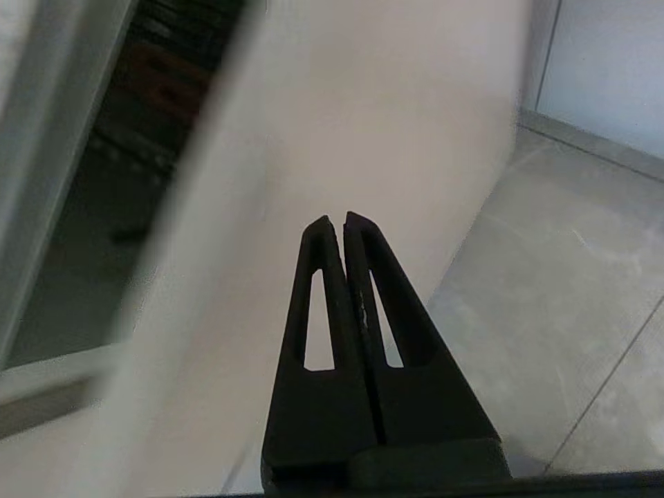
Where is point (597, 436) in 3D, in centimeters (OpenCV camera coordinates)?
(44.7, 31.8, 76.8)

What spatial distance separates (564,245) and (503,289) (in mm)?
125

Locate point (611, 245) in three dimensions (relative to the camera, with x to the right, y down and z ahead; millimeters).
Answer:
(463, -5, 764)

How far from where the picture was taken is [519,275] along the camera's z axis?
0.817 metres

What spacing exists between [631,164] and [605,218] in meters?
0.093

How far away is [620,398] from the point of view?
2.483 feet

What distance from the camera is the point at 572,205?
78.5 cm

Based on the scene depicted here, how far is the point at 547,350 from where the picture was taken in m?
0.800

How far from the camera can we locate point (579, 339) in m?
0.781

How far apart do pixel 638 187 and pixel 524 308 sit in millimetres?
266

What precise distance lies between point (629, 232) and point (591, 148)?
0.500 feet

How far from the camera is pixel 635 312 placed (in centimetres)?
75.0

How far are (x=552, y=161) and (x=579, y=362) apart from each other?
350 mm

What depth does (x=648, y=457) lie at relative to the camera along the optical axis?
738mm

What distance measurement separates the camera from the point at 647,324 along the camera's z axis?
74.4 cm

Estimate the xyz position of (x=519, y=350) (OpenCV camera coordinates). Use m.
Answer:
(0.335, 0.183, 0.818)

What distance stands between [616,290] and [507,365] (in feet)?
0.720

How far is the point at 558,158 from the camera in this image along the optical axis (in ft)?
2.600
